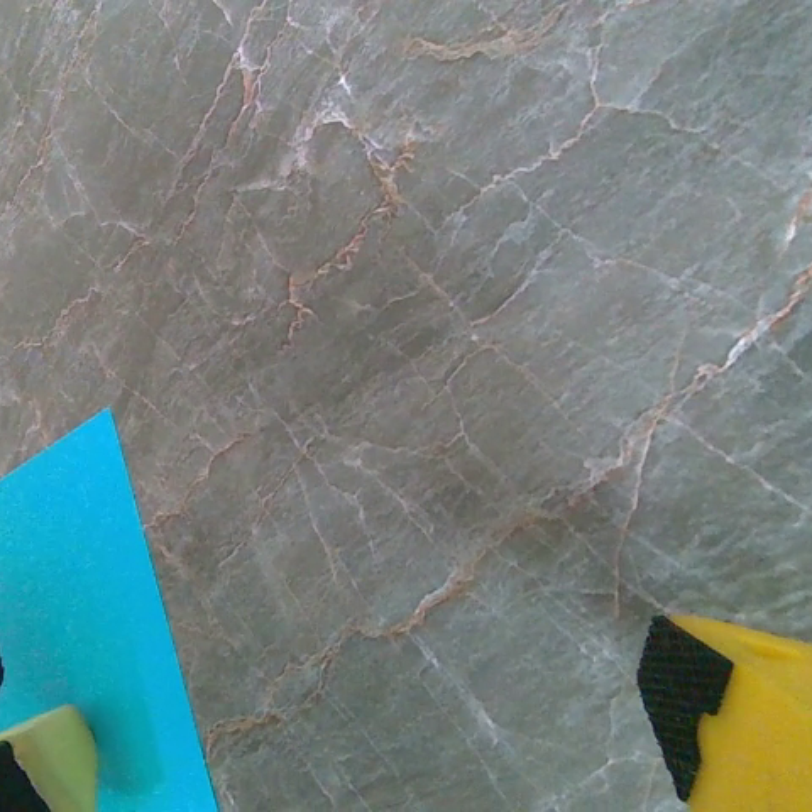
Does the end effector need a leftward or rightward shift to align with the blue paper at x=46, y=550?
left
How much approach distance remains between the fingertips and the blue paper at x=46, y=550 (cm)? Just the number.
10
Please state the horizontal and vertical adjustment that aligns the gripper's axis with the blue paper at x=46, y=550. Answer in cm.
left by 9, down by 6
